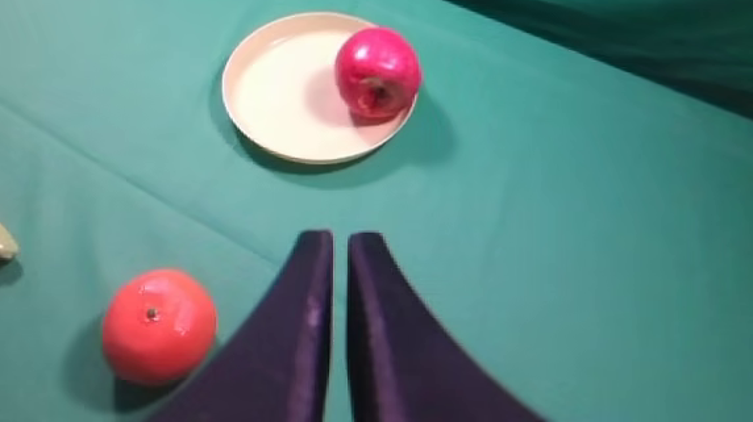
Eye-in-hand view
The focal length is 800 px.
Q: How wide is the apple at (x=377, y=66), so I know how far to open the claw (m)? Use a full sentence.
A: The width of the apple at (x=377, y=66) is 0.070 meters.
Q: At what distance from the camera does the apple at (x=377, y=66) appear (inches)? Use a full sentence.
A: The z-distance from the camera to the apple at (x=377, y=66) is 26.0 inches.
